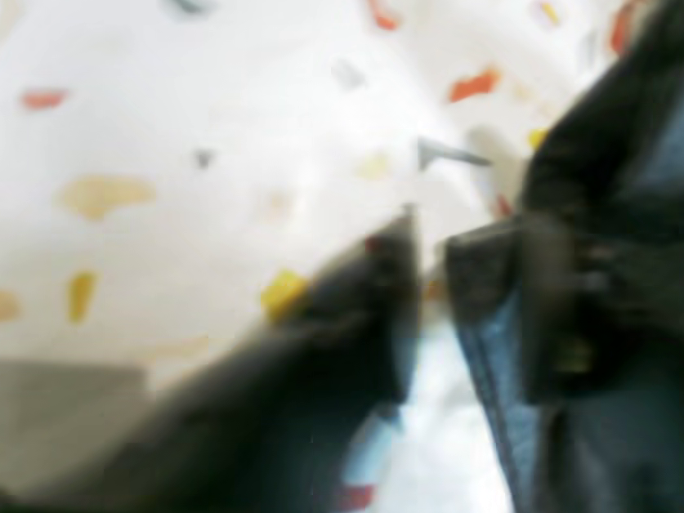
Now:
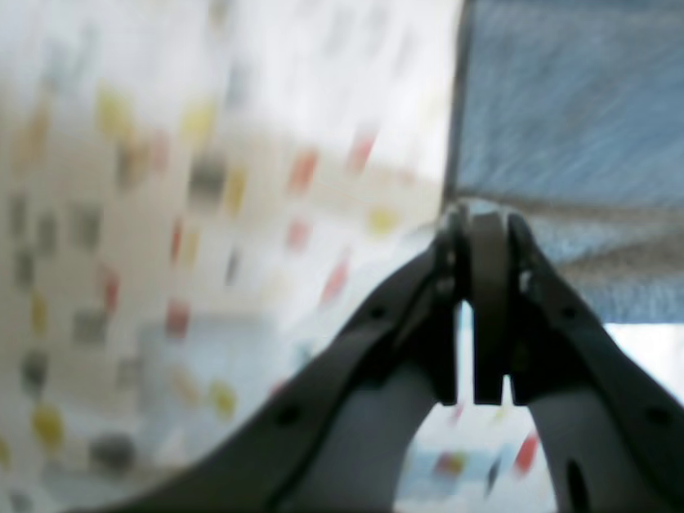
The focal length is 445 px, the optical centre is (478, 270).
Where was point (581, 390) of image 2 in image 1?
on the gripper
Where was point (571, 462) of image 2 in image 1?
on the gripper
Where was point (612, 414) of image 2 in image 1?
on the gripper
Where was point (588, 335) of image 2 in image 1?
on the gripper
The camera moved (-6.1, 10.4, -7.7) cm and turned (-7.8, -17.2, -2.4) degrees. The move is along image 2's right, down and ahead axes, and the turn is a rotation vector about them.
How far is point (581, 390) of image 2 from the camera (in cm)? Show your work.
Match in image 1: it moves with the camera, so can't triangulate
Depth ≈ 7.4 cm
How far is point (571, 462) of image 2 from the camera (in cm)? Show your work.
Match in image 1: it moves with the camera, so can't triangulate
Depth ≈ 8.1 cm
